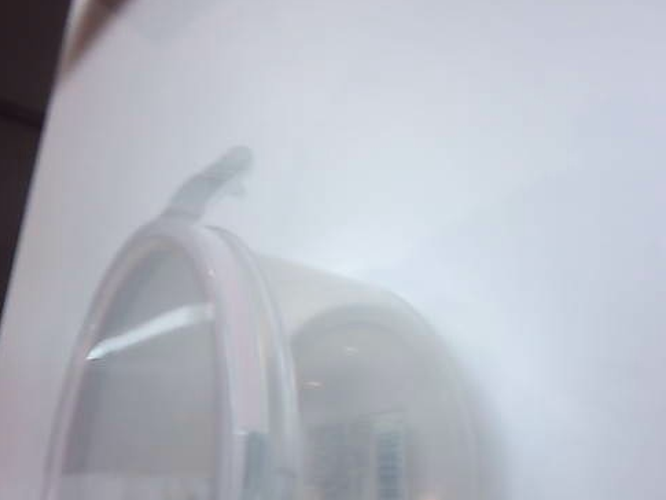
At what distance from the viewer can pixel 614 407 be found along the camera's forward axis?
0.531ft

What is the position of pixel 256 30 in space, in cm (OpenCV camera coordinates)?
(-4.7, -13.2, 38.3)

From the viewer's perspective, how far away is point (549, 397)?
6.93 inches

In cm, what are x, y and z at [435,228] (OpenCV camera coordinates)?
(3.7, -0.8, 22.6)

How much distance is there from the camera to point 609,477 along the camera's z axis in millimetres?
158

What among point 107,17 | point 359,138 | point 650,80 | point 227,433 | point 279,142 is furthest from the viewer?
point 107,17

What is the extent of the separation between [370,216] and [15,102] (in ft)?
9.770

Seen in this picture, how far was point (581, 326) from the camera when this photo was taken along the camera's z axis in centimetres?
17.4

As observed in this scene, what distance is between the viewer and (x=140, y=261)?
0.688 feet

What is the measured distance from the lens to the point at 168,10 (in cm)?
52.4

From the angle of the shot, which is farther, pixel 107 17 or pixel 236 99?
pixel 107 17

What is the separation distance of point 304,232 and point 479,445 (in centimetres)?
13.5

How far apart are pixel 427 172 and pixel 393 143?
0.027 m

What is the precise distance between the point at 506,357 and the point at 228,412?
0.100 meters

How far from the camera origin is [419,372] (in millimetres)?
212

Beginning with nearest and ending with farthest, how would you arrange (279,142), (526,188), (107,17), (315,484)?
(526,188), (315,484), (279,142), (107,17)

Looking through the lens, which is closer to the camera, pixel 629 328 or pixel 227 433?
pixel 227 433

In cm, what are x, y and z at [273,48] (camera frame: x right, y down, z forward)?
(-3.4, -11.4, 35.9)

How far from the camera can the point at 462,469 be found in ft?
0.622

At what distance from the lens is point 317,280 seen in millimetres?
269

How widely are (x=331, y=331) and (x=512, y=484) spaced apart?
9.2 cm

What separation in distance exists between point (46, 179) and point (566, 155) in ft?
2.275

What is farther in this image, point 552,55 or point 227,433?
point 552,55
